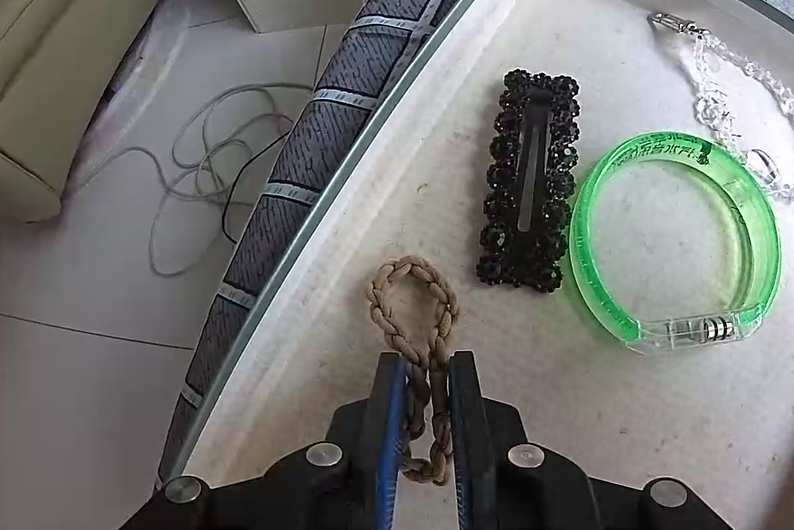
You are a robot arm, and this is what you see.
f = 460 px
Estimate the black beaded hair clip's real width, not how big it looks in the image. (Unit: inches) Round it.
1 in.
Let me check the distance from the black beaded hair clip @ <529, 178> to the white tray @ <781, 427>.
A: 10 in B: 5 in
B: 5 in
